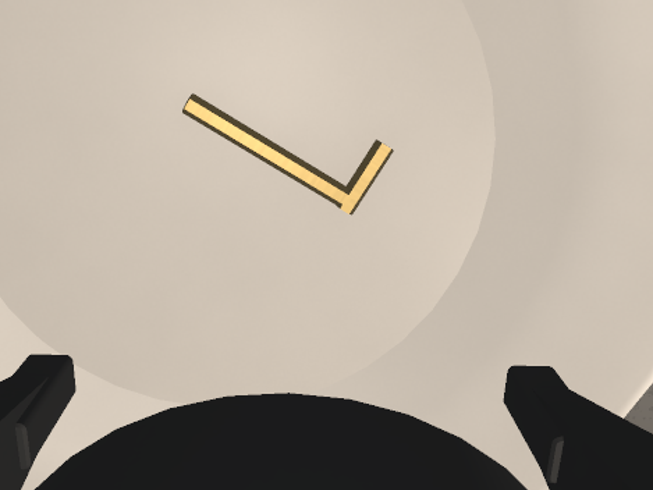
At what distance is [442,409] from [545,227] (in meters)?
0.057

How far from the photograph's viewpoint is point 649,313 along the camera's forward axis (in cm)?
17.5

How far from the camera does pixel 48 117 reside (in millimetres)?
165

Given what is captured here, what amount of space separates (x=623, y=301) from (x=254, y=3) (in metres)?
0.119

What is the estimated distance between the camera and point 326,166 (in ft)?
0.573

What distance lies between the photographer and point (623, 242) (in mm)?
174

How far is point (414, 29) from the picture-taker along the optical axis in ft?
0.551

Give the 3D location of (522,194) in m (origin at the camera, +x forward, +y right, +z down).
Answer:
(0.179, 0.051, -0.013)

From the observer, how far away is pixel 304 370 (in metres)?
0.190

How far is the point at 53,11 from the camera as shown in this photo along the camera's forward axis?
0.159m

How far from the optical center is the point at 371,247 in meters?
0.182

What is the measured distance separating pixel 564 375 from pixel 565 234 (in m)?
0.037

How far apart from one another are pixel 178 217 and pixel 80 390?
57mm

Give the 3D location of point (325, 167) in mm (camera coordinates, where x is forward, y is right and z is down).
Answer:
(175, 0, -20)
